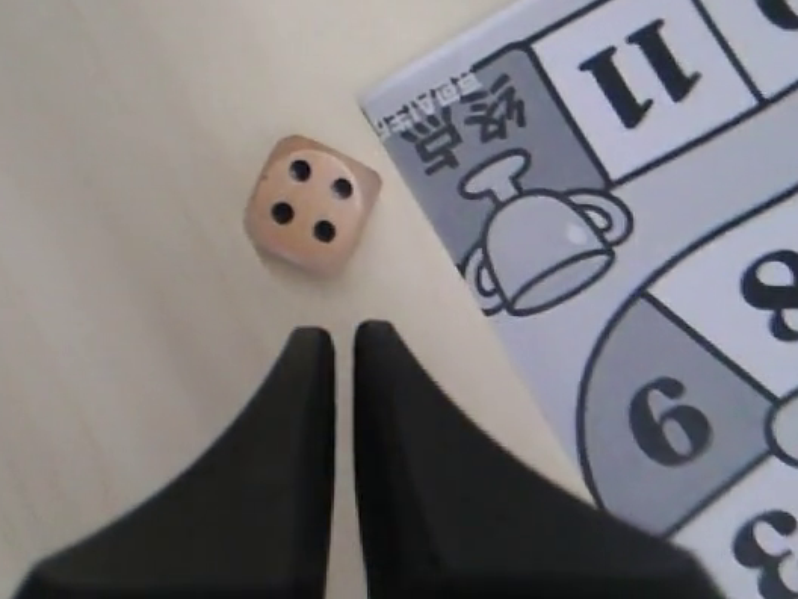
range to the die at (312, 198): 0.185 m
the die at (312, 198) measured width: 0.029 m
